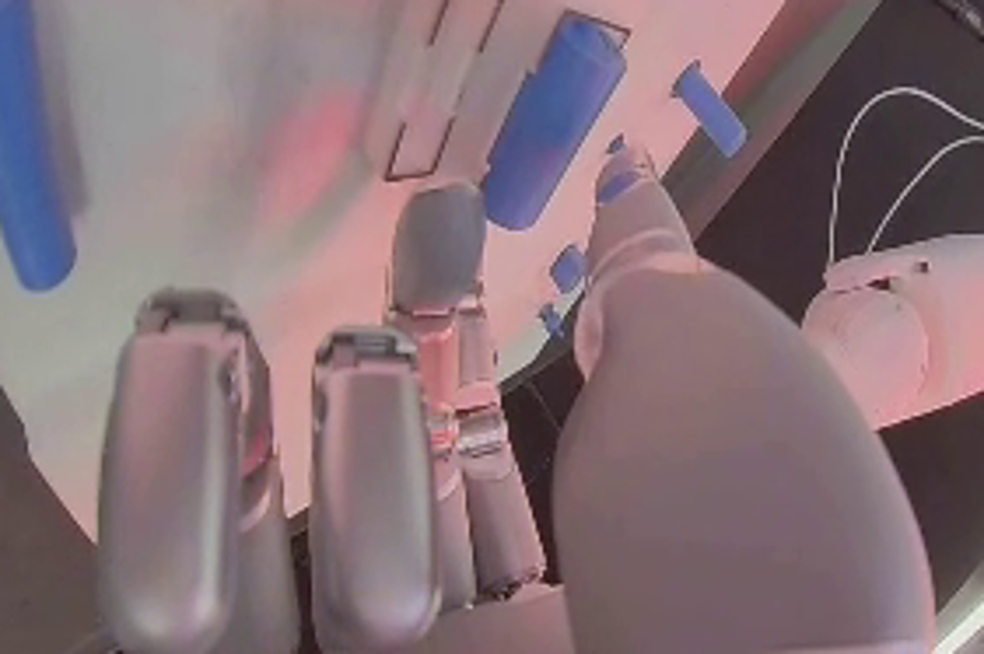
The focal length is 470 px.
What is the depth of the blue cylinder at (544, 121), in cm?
14.2
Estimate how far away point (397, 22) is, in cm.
10.4
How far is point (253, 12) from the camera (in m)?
0.077
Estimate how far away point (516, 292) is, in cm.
30.2
